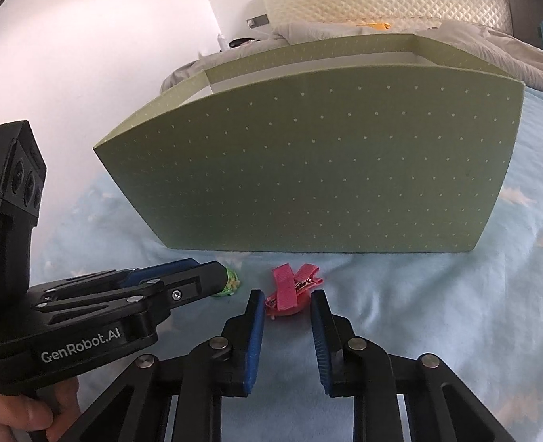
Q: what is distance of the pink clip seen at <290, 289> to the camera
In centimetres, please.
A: 12.4 cm
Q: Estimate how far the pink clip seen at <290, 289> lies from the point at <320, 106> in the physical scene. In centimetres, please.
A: 8.9 cm
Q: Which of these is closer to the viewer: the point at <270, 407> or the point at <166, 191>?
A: The point at <270, 407>
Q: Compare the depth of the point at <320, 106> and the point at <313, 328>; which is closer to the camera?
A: The point at <320, 106>
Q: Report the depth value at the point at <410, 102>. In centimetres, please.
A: 6.6 cm
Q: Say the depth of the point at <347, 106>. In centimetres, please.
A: 7.5 cm
